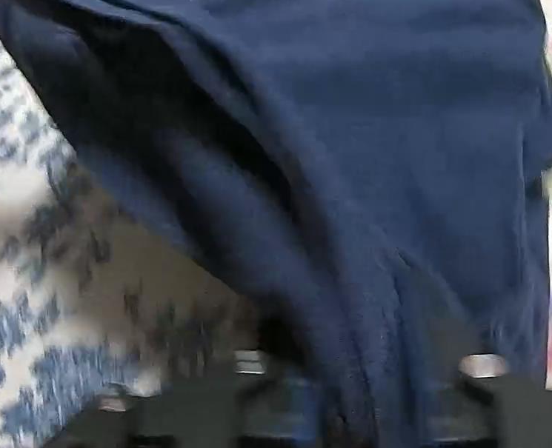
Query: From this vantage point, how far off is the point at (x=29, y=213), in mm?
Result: 223 mm
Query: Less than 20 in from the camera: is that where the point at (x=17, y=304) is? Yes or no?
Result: yes
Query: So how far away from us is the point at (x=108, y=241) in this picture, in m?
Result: 0.204 m
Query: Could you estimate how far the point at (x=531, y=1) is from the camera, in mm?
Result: 190 mm
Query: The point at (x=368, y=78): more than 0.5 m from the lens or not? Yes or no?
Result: no
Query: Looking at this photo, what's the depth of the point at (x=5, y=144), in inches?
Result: 10.6 in
